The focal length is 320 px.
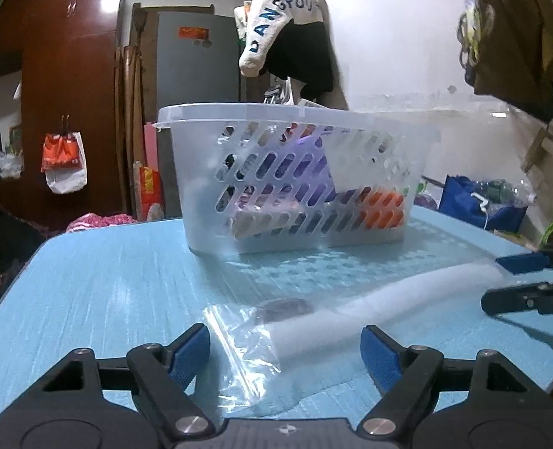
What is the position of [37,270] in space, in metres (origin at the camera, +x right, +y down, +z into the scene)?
(-0.227, 0.036, 0.237)

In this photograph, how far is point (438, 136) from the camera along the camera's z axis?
0.30 metres

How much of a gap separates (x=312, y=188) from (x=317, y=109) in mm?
71

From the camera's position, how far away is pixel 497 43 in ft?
1.55

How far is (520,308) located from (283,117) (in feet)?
0.75

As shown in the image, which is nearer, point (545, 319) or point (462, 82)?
point (545, 319)

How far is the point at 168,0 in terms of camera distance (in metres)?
2.40

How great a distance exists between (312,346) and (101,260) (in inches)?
8.52

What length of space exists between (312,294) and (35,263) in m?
0.27

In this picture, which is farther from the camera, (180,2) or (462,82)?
(180,2)

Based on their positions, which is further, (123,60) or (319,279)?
(123,60)

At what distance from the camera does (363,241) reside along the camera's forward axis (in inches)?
12.71

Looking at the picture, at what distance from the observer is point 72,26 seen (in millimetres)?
1694

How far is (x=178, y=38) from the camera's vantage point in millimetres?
2351

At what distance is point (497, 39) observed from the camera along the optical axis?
468 millimetres

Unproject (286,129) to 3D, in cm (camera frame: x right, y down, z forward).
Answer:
(0.8, -7.9, 25.7)

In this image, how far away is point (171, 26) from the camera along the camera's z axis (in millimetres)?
2291
